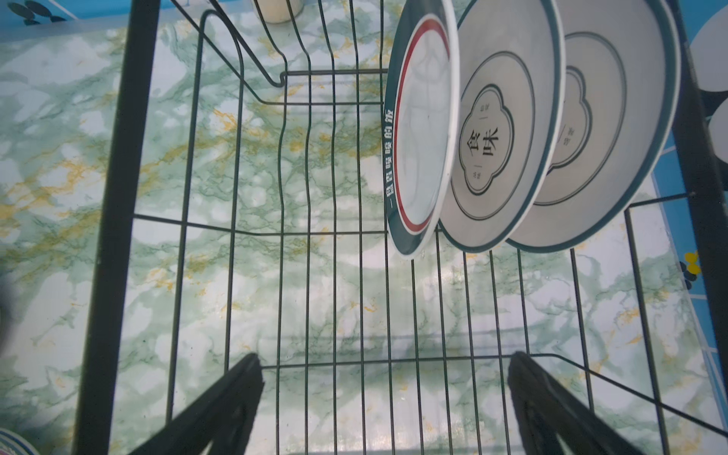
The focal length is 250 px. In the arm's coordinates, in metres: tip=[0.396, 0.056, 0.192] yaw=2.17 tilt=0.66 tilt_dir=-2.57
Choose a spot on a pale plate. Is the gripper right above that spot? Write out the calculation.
Pale plate: pixel (623, 51)
Spot straight below the gripper: (375, 310)
Offset right in the picture ≈ 0.135 m
Offset up in the picture ≈ 0.148 m
Picture right, in the arm's axes = (cos(yaw), sin(yaw)) = (cos(2.17), sin(2.17)) = (-0.564, 0.826)
Picture up, in the arm's axes = (-sin(yaw), cos(yaw)) = (-0.826, -0.564)
Move = offset right · picture right + offset up · picture up = 0.135 · (-0.564, 0.826) + 0.148 · (-0.826, -0.564) = (-0.198, 0.028) m
Goal = tip + move = (0.396, 0.056) + (-0.198, 0.028) = (0.198, 0.084) m
Length of the move = √((-0.198)² + 0.028²) = 0.200 m
Lined up (within 0.02 m)? 0.200 ≥ 0.02, so no
